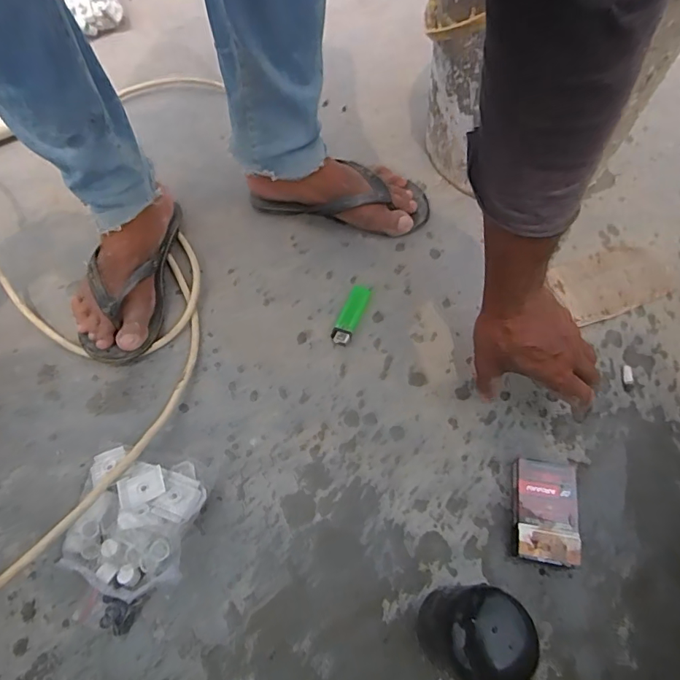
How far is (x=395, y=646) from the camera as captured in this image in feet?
1.403

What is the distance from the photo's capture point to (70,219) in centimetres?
67.9

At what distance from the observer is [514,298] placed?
1.278ft

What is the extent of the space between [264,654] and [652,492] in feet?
1.362

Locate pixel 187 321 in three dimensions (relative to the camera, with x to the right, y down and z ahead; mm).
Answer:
(-190, -23, 586)

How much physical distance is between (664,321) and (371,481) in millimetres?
402

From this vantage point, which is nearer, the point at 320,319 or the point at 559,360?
the point at 559,360

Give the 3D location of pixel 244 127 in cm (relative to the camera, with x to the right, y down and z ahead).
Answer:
(-11.6, -25.7, 56.6)

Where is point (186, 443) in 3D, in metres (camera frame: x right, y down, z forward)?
(-0.171, 0.116, 0.522)

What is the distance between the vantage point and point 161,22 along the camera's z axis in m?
0.875

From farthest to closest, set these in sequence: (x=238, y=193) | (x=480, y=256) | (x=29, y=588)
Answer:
(x=238, y=193) → (x=480, y=256) → (x=29, y=588)

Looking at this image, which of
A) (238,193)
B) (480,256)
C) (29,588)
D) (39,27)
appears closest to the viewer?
(39,27)

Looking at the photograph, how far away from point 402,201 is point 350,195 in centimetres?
7.9

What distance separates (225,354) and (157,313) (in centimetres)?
10.3

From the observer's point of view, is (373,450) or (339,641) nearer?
(339,641)

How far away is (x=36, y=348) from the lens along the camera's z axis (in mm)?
584

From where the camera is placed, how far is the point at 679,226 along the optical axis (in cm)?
63.3

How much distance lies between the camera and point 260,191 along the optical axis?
2.107 feet

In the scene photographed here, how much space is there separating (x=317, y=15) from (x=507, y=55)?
0.321 meters

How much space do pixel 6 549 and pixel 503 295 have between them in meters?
0.547

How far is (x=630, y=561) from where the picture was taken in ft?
1.492

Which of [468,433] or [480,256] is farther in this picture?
[480,256]

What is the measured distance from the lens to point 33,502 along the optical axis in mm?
501
